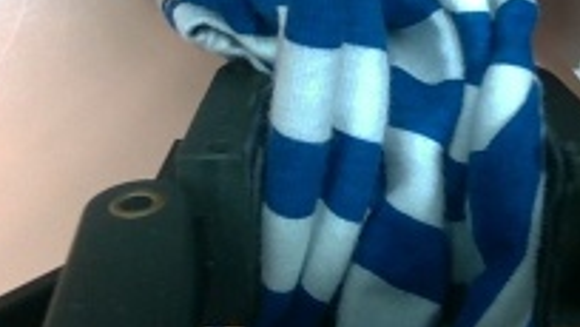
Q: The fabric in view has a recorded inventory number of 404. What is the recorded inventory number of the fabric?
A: The recorded inventory number of the fabric is 404.
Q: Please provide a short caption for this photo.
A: Patterned fabric between dark gripper jaws
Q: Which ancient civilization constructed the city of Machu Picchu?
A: The Inca civilization
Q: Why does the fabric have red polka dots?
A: It has blue and white stripes instead.
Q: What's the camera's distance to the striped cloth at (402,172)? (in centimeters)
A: 8.5 centimeters
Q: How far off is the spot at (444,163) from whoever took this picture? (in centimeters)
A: 8.5 centimeters
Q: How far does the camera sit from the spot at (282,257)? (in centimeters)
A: 8.4 centimeters
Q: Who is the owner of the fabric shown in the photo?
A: The photo does not indicate who owns the fabric.
